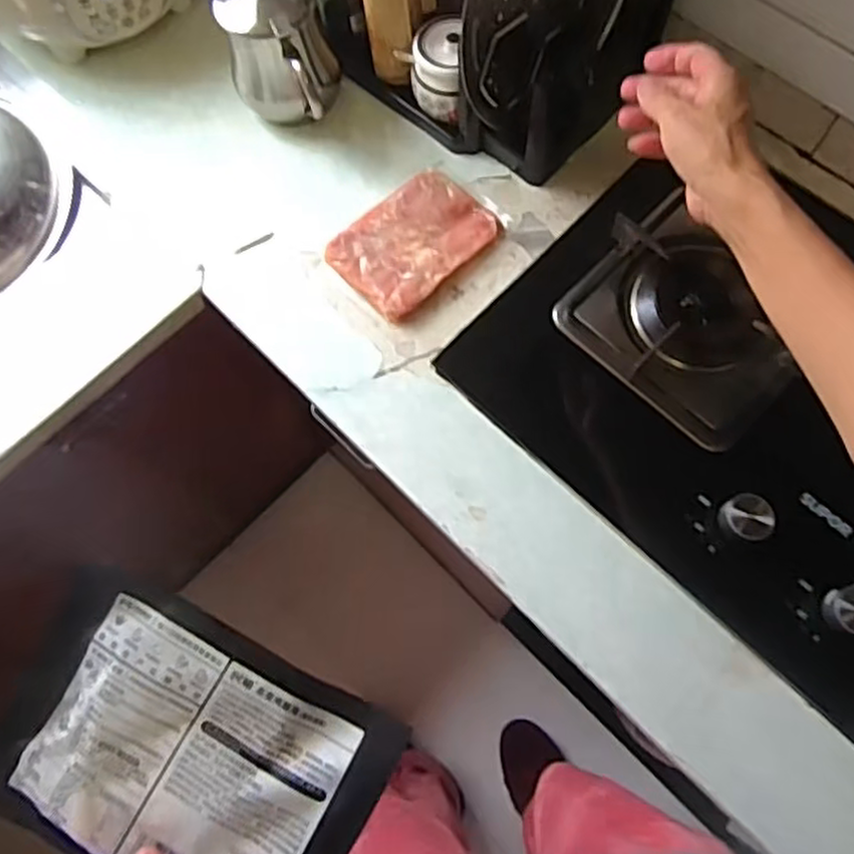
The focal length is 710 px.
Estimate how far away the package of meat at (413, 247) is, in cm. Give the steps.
Opposite edges: (355, 291), (468, 192)
Actual span ≈ 15.9 cm
Span in pixels = √((468 - 355)² + (291 - 192)²) = 150 px
Depth = focal length · actual span / span in pixels = 710 · 15.9 / 150 = 75.3 cm
